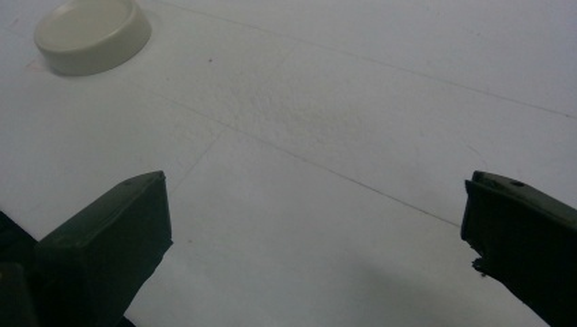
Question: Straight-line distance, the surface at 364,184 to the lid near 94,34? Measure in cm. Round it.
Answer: about 22 cm

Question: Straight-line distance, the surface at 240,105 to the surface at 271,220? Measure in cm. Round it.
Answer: about 8 cm

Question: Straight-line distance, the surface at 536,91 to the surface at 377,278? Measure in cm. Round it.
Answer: about 15 cm

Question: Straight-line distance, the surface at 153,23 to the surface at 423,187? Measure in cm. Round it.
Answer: about 25 cm

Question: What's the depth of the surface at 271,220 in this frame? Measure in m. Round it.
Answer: about 0.15 m

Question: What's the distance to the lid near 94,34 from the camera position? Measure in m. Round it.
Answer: about 0.22 m

